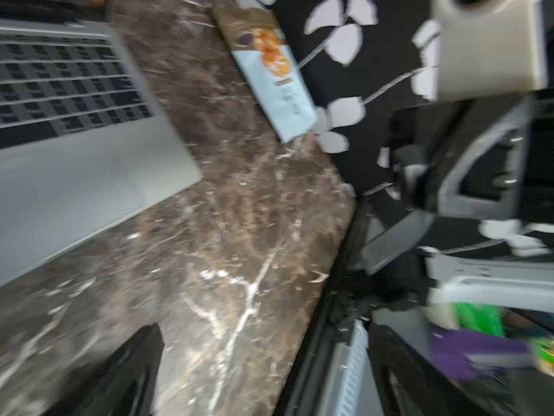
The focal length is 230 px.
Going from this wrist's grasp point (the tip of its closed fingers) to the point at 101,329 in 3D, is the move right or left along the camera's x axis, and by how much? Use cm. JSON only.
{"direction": "left", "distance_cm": 14.5}

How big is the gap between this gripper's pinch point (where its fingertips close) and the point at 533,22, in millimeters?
179

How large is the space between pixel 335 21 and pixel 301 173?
358 millimetres

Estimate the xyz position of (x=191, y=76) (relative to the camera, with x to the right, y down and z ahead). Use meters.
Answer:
(-0.134, -0.192, 0.351)

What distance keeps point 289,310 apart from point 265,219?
0.443 feet

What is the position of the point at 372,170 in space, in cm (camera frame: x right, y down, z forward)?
(26.5, -9.9, 66.9)

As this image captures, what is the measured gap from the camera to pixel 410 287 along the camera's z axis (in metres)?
0.366

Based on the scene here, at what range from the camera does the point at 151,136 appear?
0.271 m

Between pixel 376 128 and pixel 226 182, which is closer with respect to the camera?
pixel 226 182

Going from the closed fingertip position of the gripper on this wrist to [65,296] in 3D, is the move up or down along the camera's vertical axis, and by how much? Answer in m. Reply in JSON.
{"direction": "down", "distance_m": 0.020}

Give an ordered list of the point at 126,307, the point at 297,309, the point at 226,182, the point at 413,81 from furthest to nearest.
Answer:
the point at 413,81 > the point at 297,309 > the point at 226,182 > the point at 126,307

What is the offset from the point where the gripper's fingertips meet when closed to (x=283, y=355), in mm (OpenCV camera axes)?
(13, 141, 229)

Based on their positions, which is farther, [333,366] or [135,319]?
[333,366]

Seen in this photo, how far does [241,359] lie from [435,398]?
10.26 inches

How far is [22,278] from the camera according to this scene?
0.167 m

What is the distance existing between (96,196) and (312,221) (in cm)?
36.1

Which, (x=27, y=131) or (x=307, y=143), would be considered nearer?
(x=27, y=131)

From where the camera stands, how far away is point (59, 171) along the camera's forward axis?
0.201 metres

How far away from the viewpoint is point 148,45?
309 mm

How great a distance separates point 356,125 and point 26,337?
0.682 metres

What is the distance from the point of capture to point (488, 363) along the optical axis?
0.636 meters

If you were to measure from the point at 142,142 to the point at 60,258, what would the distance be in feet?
0.446

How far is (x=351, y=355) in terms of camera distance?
0.428 meters

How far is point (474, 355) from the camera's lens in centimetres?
64.4

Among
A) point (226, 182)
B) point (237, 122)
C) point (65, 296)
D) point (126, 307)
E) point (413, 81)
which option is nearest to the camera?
point (65, 296)

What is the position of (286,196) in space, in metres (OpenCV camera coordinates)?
(0.016, -0.021, 0.439)

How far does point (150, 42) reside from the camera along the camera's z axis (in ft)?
1.026
